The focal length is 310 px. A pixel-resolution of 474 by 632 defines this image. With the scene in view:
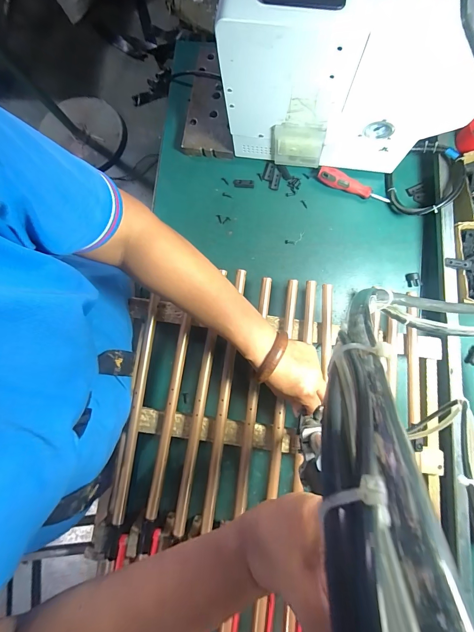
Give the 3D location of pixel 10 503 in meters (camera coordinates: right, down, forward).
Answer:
(-0.160, 0.126, 0.258)

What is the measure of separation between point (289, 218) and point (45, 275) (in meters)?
0.419

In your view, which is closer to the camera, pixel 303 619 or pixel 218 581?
pixel 303 619

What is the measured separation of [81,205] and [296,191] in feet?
1.363

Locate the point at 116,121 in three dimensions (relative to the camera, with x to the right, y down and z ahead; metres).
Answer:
(-0.628, -1.036, 1.516)

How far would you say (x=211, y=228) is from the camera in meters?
0.570

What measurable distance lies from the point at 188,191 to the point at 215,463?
0.468 metres

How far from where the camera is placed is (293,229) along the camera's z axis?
557 millimetres

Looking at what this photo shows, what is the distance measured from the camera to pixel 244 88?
37.9 centimetres

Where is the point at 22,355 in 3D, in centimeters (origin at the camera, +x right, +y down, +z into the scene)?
(-15.3, 2.3, 24.1)

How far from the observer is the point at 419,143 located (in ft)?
1.578

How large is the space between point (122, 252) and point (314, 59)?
0.314 m

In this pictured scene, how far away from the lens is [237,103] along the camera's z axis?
41.1 cm

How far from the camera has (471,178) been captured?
0.509 m

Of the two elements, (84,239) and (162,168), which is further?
(162,168)

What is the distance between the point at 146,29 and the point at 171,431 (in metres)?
2.201

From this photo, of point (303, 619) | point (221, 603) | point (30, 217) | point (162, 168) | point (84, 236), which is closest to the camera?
point (303, 619)

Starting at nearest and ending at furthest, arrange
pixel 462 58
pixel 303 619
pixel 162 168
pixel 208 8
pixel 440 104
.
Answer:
pixel 303 619, pixel 462 58, pixel 440 104, pixel 162 168, pixel 208 8

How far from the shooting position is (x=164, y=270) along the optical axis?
0.352 meters

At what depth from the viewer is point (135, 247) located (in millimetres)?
332

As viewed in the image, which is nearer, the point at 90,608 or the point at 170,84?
the point at 90,608

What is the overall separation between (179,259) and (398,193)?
1.499 feet

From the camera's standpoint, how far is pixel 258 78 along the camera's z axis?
0.356m
